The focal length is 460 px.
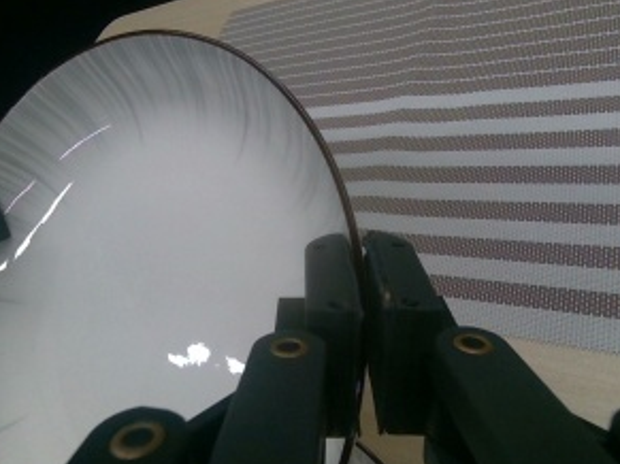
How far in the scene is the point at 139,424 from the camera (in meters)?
0.057

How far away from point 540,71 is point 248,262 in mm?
223

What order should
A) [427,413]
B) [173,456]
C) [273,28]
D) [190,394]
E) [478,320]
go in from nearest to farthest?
[173,456]
[427,413]
[190,394]
[478,320]
[273,28]

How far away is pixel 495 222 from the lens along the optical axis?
239mm

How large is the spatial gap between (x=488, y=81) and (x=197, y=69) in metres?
0.202

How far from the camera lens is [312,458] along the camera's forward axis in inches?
1.94

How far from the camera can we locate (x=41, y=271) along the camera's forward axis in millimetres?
192

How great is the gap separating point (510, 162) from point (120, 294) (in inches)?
8.16

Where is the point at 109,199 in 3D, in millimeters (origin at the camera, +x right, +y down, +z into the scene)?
(-80, -13, 186)

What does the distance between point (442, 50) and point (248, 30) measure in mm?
216

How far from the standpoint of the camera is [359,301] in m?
0.080

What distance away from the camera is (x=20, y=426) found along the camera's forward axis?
177 millimetres

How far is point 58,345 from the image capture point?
189 millimetres

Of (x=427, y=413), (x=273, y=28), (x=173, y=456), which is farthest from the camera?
(x=273, y=28)

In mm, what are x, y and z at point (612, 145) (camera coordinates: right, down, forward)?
(153, -44, 232)

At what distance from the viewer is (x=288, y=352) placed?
0.231 feet

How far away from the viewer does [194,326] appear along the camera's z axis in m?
0.169

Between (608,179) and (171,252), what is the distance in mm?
207

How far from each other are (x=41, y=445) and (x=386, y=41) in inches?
13.06

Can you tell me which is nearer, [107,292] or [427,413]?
[427,413]

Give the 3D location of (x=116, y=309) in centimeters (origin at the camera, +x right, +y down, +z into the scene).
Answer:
(-7.7, 3.1, 18.3)

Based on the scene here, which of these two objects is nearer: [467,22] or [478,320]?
[478,320]
